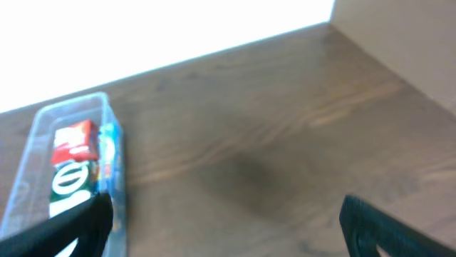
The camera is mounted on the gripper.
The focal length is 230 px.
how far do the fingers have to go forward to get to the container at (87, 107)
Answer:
34.8 centimeters forward.
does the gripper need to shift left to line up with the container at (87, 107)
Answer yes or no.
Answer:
Yes.
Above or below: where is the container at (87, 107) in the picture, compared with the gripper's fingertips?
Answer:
Above.
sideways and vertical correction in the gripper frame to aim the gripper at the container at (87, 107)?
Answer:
27.0 centimeters left; 7.9 centimeters down.
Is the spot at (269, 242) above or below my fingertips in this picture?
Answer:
Below.
